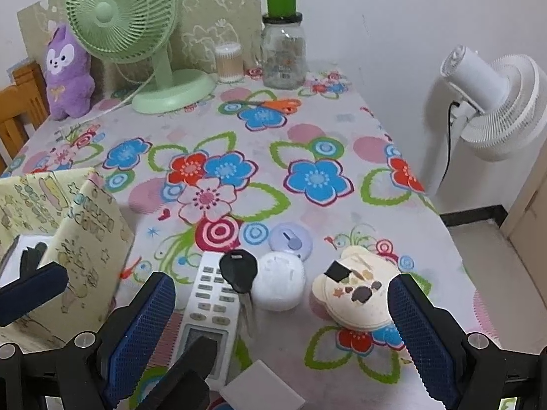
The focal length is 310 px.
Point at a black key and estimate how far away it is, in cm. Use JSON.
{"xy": [237, 267], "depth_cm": 24.2}
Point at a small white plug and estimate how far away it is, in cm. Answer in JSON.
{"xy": [261, 401], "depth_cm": 16.7}
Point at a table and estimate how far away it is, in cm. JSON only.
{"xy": [323, 133], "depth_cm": 43.2}
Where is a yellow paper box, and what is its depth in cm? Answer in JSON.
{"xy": [95, 223], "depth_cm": 22.7}
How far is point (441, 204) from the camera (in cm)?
107.7
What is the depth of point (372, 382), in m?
0.19
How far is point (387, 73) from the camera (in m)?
0.69
